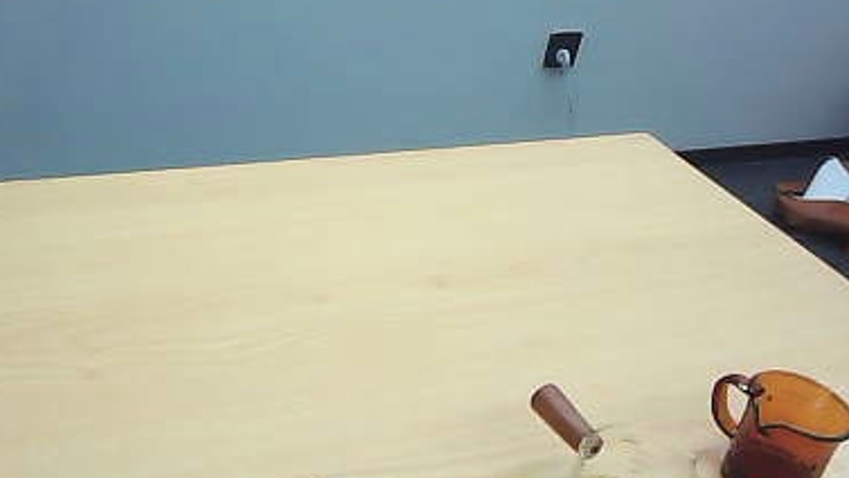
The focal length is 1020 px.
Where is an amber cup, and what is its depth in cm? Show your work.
Pixel: (780, 443)
Opposite edges: (712, 395), (822, 470)
Size in the image = sqrt((822 - 712)**2 + (470 - 395)**2) = 133 px
True size ~ 7.3 cm
Distance = focal length * true size / size in the image = 1020 * 7.3 / 133 = 56.0 cm
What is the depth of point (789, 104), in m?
2.904
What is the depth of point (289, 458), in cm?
56.3
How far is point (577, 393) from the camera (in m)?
0.652
